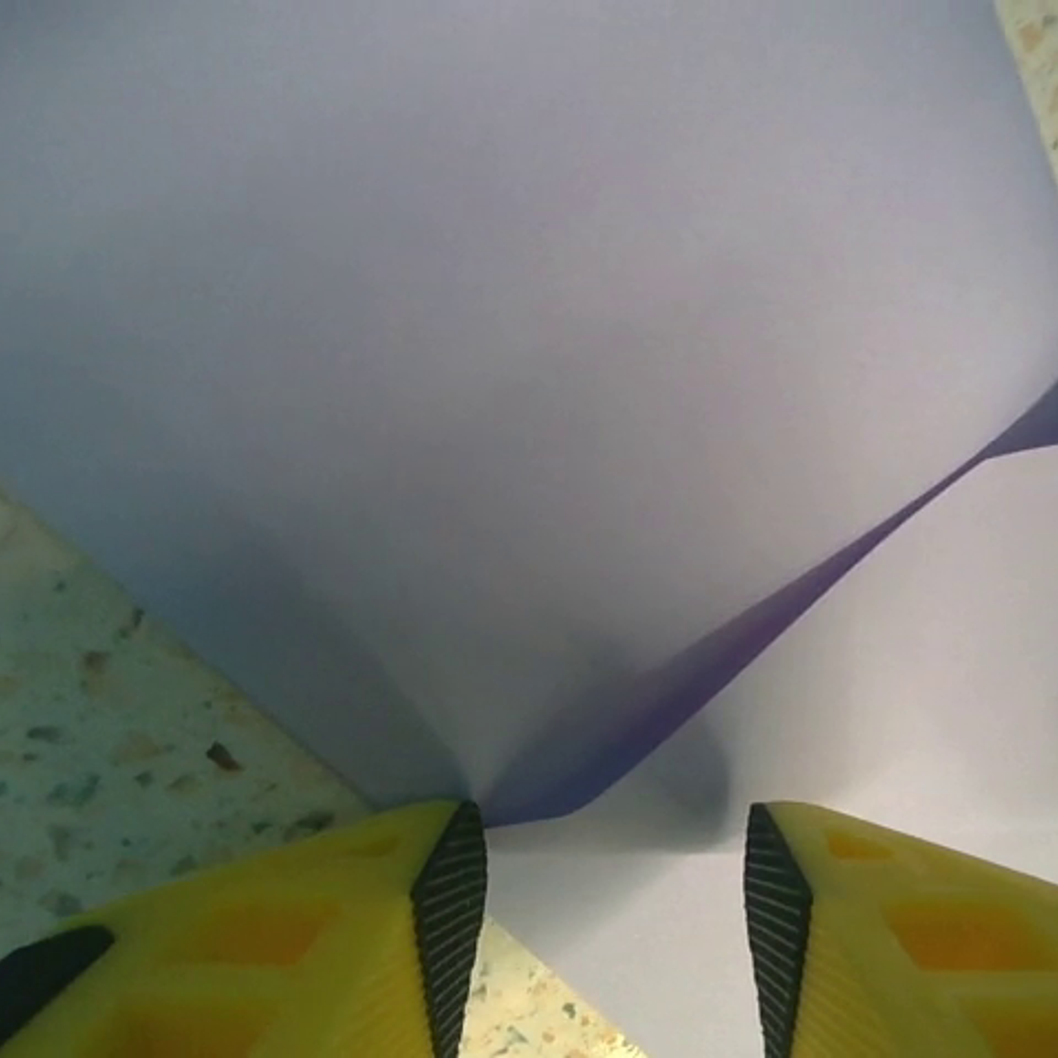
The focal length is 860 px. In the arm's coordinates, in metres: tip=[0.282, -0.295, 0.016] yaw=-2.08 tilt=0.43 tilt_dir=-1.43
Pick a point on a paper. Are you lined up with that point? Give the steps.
Paper: at (455, 351)
Spot straight below the gripper: (594, 816)
Offset right in the picture ~ -0.014 m
Offset up in the picture ~ 0.052 m
Picture right, in the arm's axes = (cos(yaw), sin(yaw)) = (cos(-2.08), sin(-2.08)) = (-0.487, -0.873)
Picture up, in the arm's axes = (-sin(yaw), cos(yaw)) = (0.873, -0.487)
Move = offset right * picture right + offset up * picture up = -0.014 * (-0.487, -0.873) + 0.052 * (0.873, -0.487) = (0.052, -0.013) m
Target = tip + move = (0.282, -0.295) + (0.052, -0.013) = (0.334, -0.308) m
Length of the move = sqrt(0.052**2 + (-0.013)**2) = 0.054 m
Lined up (within 0.02 m)? 0.054 >= 0.02, so no
